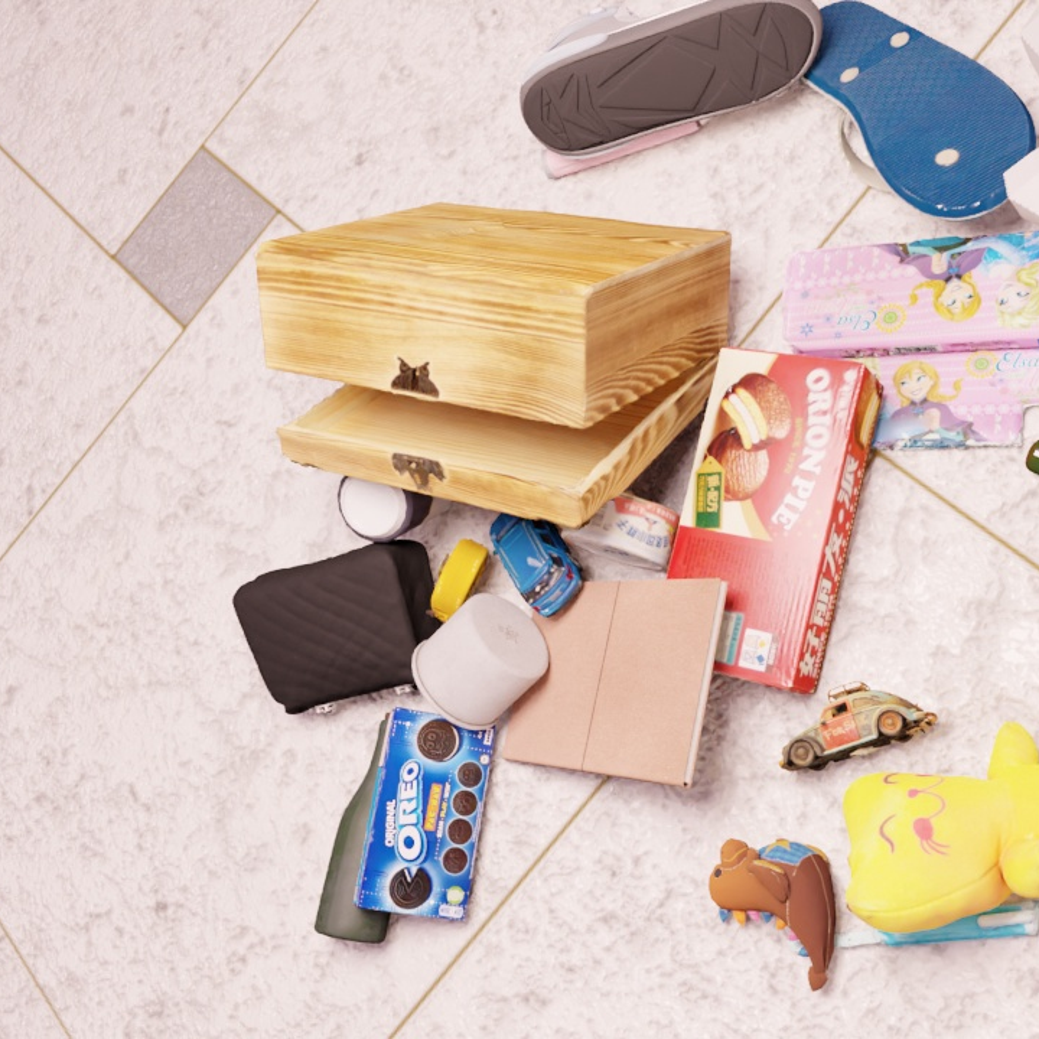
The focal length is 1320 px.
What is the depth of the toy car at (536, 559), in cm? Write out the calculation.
Opposite edges: (501, 514), (563, 608)
Real span ≈ 8.8 cm
Apparent span = sqrt((563 - 501)^2 + (608 - 514)^2) = 113 px
Distance from the camera = focal length * real span / apparent span = 1320 * 8.8 / 113 = 102.8 cm
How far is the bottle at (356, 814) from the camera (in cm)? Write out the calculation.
Opposite edges: (388, 715), (343, 940)
Real span ≈ 17.9 cm
Apparent span = sqrt((388 - 343)^2 + (940 - 715)^2) = 229 px
Distance from the camera = focal length * real span / apparent span = 1320 * 17.9 / 229 = 103.2 cm
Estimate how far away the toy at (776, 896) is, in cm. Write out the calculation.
Opposite edges: (812, 847), (812, 990)
Real span ≈ 9.6 cm
Apparent span = 990 - 847 = 143 px
Distance from the camera = focal length * real span / apparent span = 1320 * 9.6 / 143 = 88.6 cm
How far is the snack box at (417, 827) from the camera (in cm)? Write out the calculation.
Opposite edges: (437, 714), (403, 915)
Real span ≈ 15.4 cm
Apparent span = sqrt((437 - 403)^2 + (915 - 714)^2) = 204 px
Distance from the camera = focal length * real span / apparent span = 1320 * 15.4 / 204 = 99.6 cm
